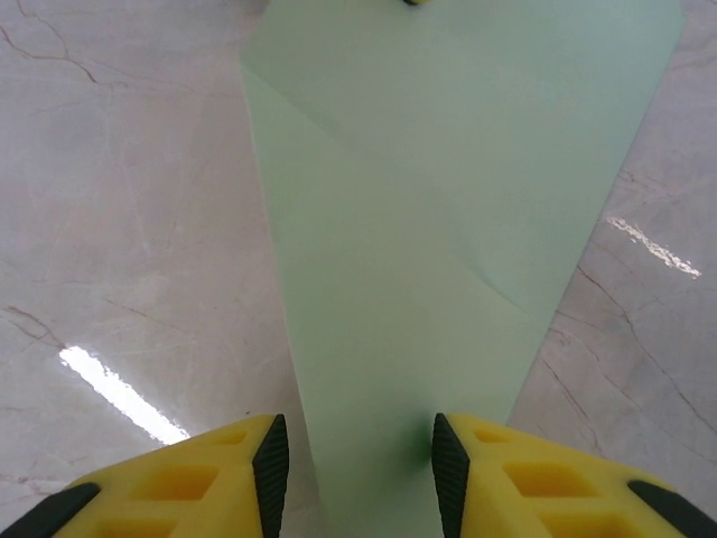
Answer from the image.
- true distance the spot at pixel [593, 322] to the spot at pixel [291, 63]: 10.7 centimetres
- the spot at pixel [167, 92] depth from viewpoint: 12.3 centimetres
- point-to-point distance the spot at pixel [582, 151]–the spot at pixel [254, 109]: 8.9 centimetres
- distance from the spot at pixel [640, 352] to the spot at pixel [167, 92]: 14.4 centimetres
